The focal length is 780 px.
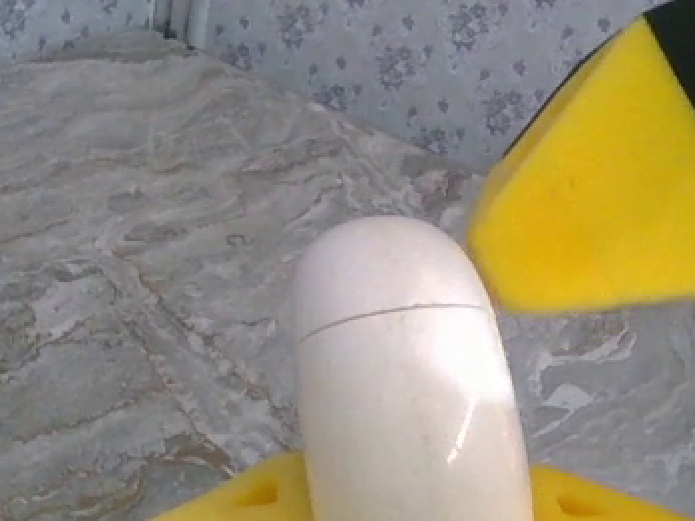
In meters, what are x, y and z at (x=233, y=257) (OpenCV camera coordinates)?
(-0.071, -0.002, 0.507)

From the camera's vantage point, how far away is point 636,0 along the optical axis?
2.082ft

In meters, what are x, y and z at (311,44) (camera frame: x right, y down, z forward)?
(-0.036, -0.221, 0.794)

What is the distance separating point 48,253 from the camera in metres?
0.471

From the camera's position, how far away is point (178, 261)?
0.492 metres

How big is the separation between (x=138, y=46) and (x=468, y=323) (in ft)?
2.383

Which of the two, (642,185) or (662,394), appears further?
(662,394)

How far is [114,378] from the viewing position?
40.5 cm

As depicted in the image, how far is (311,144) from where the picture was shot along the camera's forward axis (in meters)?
0.657

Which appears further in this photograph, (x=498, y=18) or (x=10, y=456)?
(x=498, y=18)

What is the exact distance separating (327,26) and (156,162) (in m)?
0.285

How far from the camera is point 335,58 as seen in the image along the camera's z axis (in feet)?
2.589

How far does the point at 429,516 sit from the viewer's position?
0.064 m

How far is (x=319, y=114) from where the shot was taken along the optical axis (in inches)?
27.88

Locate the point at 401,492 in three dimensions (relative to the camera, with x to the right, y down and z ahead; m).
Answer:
(0.004, 0.019, 0.064)

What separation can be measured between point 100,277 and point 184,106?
0.781 ft

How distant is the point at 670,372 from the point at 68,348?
14.65 inches

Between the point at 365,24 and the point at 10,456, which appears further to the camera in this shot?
the point at 365,24

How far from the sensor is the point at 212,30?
842mm

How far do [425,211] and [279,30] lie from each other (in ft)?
1.012

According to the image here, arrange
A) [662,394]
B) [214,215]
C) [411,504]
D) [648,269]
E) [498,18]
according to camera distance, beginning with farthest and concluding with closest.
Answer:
[498,18], [214,215], [662,394], [648,269], [411,504]

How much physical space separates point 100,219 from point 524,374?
284 mm

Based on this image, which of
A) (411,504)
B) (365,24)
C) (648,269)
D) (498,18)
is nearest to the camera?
(411,504)
